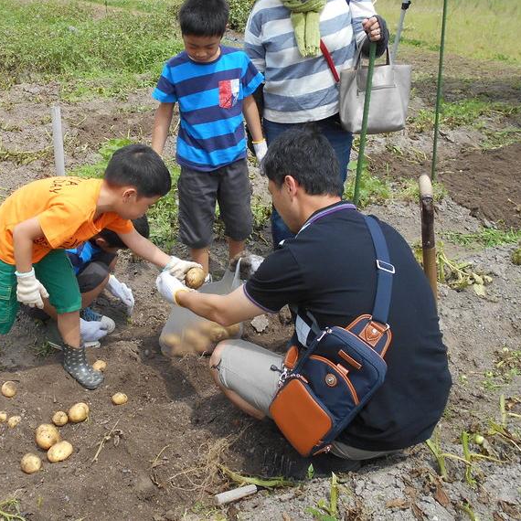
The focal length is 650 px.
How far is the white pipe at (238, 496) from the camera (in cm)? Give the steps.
Edges: (214, 501), (257, 487)
Actual size ≈ 16.0 cm
Size in the image = √((257 − 214)² + (501 − 487)²) = 45 px
Depth = focal length × actual size / size in the image = 650 × 16.0 / 45 = 231.1 cm
